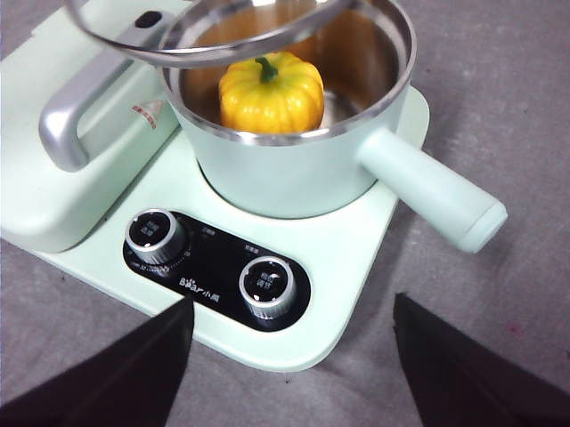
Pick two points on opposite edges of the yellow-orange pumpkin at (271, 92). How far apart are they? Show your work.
Actual span: about 7.6 cm
Endpoints: (219, 97), (323, 89)
Apparent span = sqrt((323 - 219)^2 + (97 - 89)^2) = 104 px
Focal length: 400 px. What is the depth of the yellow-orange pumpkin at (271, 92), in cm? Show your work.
Depth = focal length * actual span / apparent span = 400 * 7.6 / 104 = 29.2 cm
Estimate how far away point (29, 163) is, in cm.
27.9
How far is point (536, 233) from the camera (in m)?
0.324
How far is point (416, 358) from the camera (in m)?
0.102
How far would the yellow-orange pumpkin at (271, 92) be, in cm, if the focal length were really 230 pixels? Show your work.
Depth = focal length * actual span / apparent span = 230 * 7.6 / 104 = 16.8 cm
